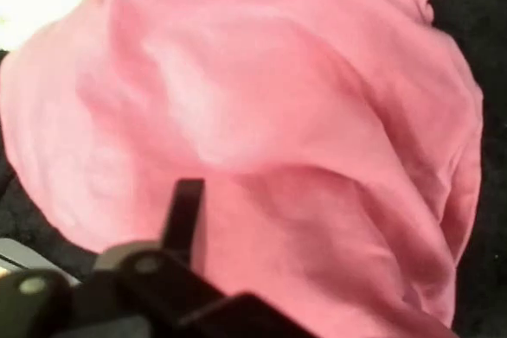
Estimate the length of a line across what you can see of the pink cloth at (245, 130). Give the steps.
Actual span ≈ 17.6 cm
Opposite edges: (8, 154), (480, 107)
Apparent span = √((480 - 8)² + (154 - 107)²) = 474 px
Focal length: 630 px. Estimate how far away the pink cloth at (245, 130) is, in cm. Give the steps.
Depth = focal length × actual span / apparent span = 630 × 17.6 / 474 = 23.4 cm
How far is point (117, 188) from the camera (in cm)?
22.5
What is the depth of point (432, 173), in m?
0.253
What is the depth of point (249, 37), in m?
0.238
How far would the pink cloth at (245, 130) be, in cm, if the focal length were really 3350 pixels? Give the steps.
Depth = focal length × actual span / apparent span = 3350 × 17.6 / 474 = 124.4 cm
